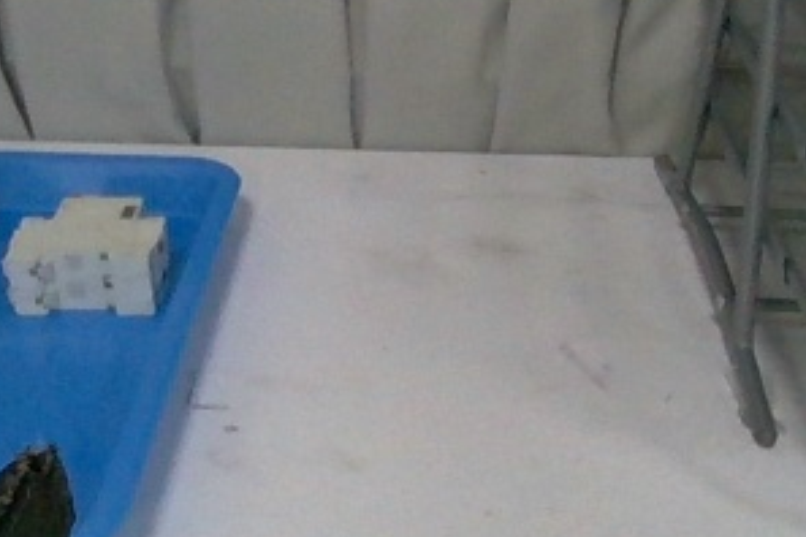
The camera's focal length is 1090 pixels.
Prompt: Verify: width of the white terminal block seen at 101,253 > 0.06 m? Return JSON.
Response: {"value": true}

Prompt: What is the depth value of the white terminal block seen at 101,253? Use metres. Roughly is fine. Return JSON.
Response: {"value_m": 0.55}

